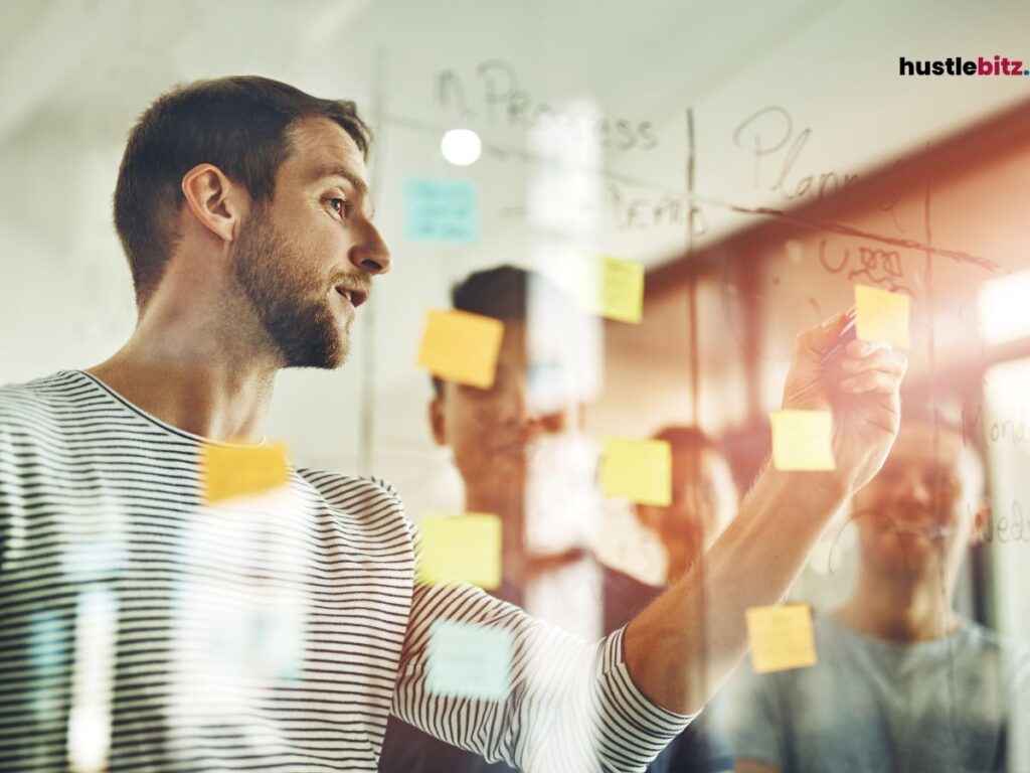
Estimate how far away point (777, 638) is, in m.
1.29
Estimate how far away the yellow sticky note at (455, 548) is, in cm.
111.1
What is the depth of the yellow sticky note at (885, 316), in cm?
135.7
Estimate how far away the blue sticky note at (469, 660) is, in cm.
106.8
